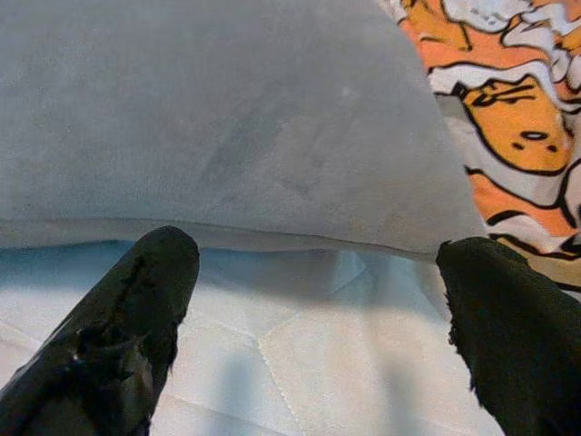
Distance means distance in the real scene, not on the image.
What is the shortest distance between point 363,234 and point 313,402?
96 millimetres

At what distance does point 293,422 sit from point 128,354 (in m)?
0.144

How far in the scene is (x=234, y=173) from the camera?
138 mm

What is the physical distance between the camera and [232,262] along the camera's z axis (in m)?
0.228

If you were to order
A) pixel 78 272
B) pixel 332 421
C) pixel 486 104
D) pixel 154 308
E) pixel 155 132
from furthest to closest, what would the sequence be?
pixel 486 104 → pixel 78 272 → pixel 332 421 → pixel 155 132 → pixel 154 308

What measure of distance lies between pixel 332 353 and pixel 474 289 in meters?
0.132

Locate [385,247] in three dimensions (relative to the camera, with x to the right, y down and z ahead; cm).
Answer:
(3.9, 1.3, 15.2)

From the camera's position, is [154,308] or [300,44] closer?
[154,308]

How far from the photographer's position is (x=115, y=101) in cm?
13.0

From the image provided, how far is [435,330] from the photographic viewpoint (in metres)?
0.213

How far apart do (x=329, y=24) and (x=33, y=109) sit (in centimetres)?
12.0

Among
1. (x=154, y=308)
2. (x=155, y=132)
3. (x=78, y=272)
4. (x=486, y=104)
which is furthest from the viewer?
(x=486, y=104)

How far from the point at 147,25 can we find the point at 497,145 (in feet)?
0.943

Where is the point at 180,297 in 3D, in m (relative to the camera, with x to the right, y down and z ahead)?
(-0.025, 0.019, 0.083)

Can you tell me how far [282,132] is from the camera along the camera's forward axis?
138 mm

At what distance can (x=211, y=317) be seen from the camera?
207mm

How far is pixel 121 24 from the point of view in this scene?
134mm

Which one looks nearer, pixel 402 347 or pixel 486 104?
pixel 402 347

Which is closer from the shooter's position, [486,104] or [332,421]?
[332,421]

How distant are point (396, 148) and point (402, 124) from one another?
0.011m

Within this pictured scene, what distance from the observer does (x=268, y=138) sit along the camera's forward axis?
138 millimetres

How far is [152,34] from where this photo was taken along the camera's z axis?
0.444 ft

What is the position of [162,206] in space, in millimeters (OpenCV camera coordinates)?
(-50, -4, 142)
